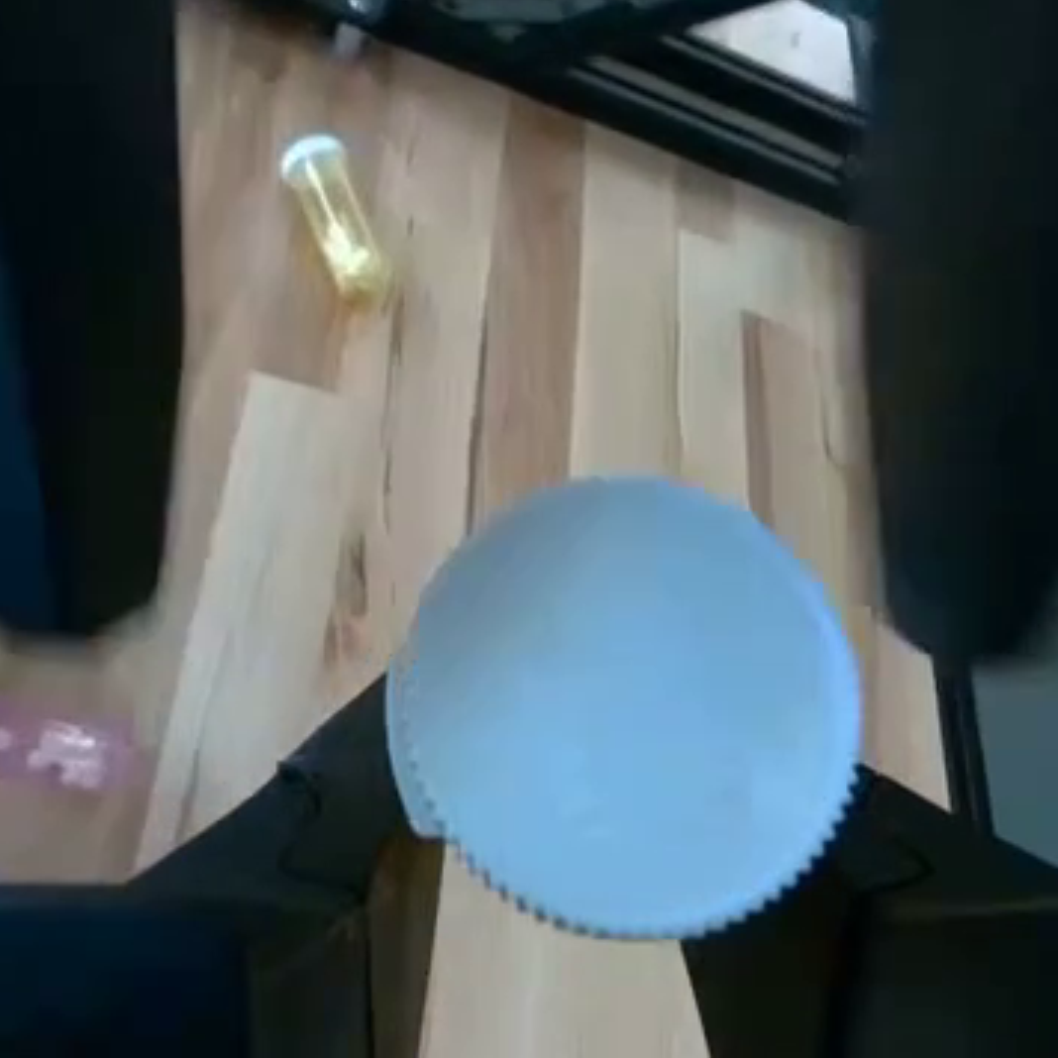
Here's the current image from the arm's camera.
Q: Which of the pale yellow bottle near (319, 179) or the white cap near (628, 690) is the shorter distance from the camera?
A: The white cap is nearer the lens.
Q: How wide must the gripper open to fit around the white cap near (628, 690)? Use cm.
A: The white cap near (628, 690): about 2.8 cm.
